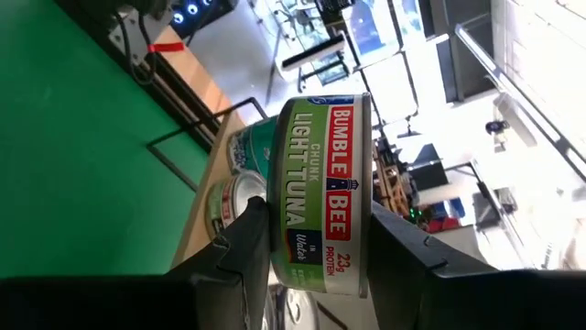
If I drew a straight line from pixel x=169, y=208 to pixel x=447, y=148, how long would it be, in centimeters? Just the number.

515.7

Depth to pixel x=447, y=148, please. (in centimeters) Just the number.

481.0

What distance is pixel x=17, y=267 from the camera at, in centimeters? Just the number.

25.3

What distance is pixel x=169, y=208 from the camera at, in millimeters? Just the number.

428

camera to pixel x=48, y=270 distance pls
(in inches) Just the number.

10.7

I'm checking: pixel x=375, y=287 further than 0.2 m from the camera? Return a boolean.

false

